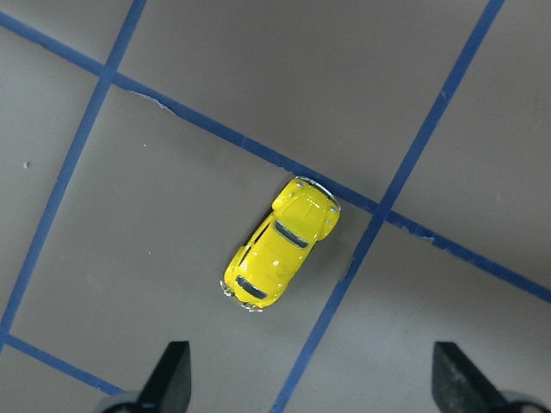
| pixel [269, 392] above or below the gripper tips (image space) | below |
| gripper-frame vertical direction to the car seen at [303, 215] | up |
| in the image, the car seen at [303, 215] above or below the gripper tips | above |
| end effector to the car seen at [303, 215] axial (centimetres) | 11 |
